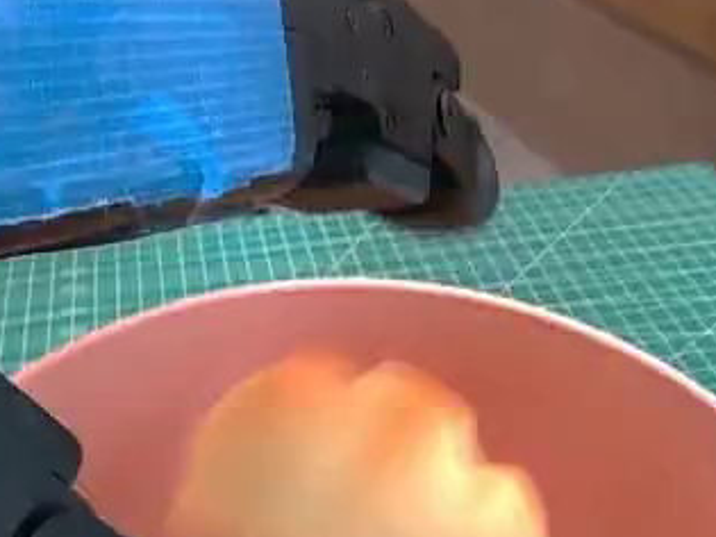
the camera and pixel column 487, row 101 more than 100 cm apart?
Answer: Yes
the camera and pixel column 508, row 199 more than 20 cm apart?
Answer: Yes
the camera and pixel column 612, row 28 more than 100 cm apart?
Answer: Yes
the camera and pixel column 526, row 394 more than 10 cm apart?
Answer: Yes
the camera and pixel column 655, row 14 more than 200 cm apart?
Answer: Yes
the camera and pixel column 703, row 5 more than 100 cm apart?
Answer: Yes
